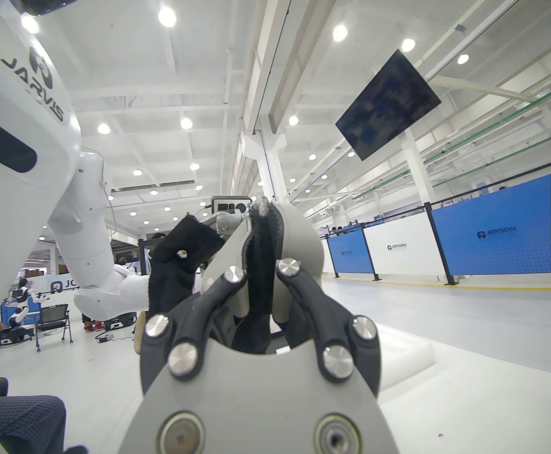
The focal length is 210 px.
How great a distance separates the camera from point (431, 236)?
2.96 metres

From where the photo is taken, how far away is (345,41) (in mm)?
2610

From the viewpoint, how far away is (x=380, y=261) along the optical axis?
3829 mm

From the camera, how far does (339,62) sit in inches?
114.54

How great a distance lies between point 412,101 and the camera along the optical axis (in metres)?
2.44

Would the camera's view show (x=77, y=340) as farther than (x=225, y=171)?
No

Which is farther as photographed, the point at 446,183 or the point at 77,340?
the point at 446,183

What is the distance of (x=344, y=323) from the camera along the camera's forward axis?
72 millimetres

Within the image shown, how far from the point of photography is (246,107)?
352.2 centimetres

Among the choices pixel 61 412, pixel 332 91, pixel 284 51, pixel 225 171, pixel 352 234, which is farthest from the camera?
pixel 225 171

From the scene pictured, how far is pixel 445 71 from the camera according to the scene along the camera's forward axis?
3.15 meters

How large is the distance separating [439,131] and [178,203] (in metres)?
6.79

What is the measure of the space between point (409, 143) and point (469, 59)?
1728mm

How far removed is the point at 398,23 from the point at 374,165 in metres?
2.95

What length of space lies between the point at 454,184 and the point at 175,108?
227.67 inches

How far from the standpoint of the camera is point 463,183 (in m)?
4.08

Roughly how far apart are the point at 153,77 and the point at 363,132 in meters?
3.16

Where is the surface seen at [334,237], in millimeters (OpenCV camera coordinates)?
(1621, 368, 4819)

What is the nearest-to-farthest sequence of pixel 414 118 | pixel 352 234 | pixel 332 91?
1. pixel 414 118
2. pixel 332 91
3. pixel 352 234

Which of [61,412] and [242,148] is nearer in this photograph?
[61,412]

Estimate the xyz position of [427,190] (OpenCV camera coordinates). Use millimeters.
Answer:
(2592, -504, 3133)

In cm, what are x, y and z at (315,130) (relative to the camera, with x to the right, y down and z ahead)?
(107.7, -196.5, 435.2)

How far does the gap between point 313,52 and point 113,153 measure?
156.55 inches
